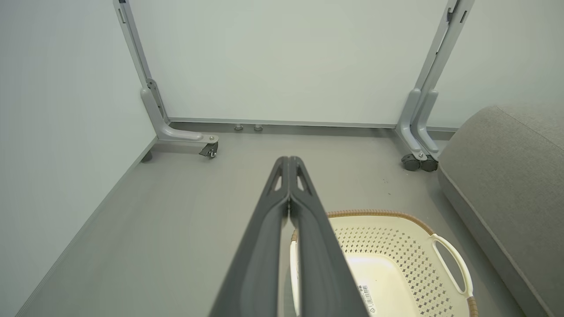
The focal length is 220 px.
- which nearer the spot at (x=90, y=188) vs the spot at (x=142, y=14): spot at (x=90, y=188)
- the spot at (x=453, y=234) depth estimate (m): 0.625
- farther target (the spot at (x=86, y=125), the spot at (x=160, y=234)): spot at (x=160, y=234)
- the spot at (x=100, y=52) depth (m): 0.515
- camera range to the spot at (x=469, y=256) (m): 0.571
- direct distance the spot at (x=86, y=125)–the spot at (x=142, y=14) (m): 0.420
